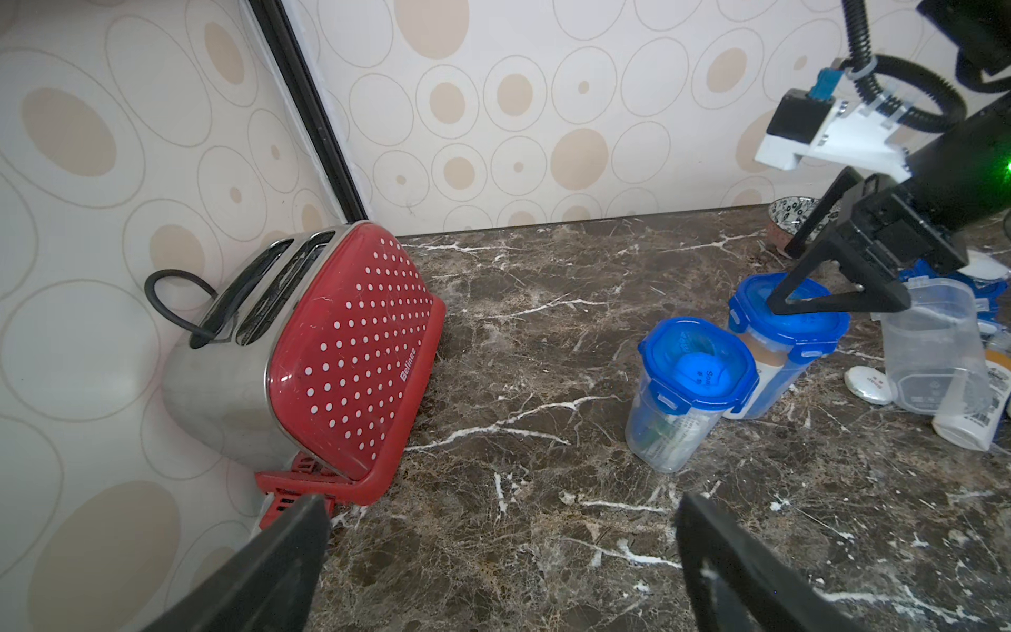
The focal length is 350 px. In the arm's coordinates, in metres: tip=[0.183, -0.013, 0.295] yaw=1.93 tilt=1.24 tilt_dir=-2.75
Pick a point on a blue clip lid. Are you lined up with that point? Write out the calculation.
Blue clip lid: pixel (696, 361)
Going straight down, the gripper lands: below the image
Error right in the image ≈ 0.150 m
Error up in the image ≈ 0.148 m
Image right, in the arm's axes = (cos(yaw), sin(yaw)) = (cos(1.93), sin(1.93)) = (-0.352, 0.936)
Image up, in the arm's axes = (-sin(yaw), cos(yaw)) = (-0.936, -0.352)
Move = error right * image right + error up * image up = 0.150 * (-0.352, 0.936) + 0.148 * (-0.936, -0.352) = (-0.191, 0.088) m
Target = tip + move = (0.183, -0.013) + (-0.191, 0.088) = (-0.008, 0.075) m
Distance to move = sqrt((-0.191)^2 + 0.088^2) = 0.210 m
Lined up (within 0.02 m)? 0.210 >= 0.02, so no
